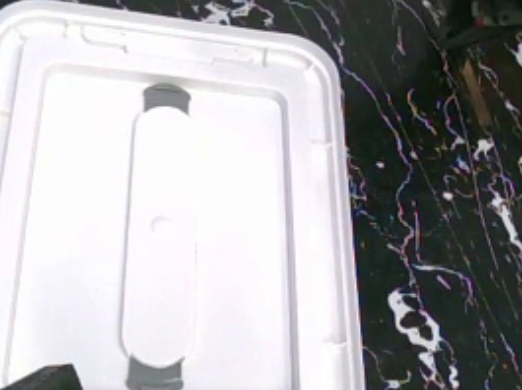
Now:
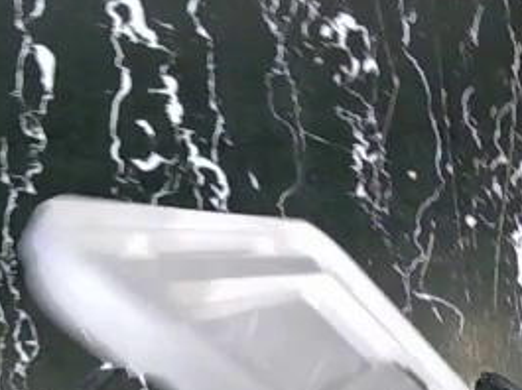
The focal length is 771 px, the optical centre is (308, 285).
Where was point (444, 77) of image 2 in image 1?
[384, 84]
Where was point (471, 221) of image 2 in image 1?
[448, 196]
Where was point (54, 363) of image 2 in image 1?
hidden
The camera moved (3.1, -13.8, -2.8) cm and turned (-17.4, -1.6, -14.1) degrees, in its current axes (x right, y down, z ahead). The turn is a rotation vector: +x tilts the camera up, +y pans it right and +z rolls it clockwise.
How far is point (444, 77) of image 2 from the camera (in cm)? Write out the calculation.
Match in image 1: (384, 84)
Lens distortion: small
With the camera's turn undone = (384, 84) rotated by (17.4, 1.6, 14.1) degrees = (502, -163)
Shift in y = -163 - 77 = -240 px
Pixels from centre = -163 - 285 = -448 px
Depth = (focal length · move down - pixels from centre · move ahead) / shift = (771 · (-13.8) - (-448) · (-2.8)) / (-240) = (-10639.8 - 1254.4) / (-240) = -11894.2 / (-240) = 49.6 cm
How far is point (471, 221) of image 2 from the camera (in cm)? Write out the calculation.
Match in image 1: (448, 196)
Lens distortion: small
With the camera's turn undone = (448, 196) rotated by (17.4, 1.6, 14.1) degrees = (532, -12)
Shift in y = -12 - 221 = -233 px
Pixels from centre = -12 - 285 = -297 px
Depth = (focal length · move down - pixels from centre · move ahead) / shift = (771 · (-13.8) - (-297) · (-2.8)) / (-233) = (-10639.8 - 831.6) / (-233) = -11471.4 / (-233) = 49.2 cm
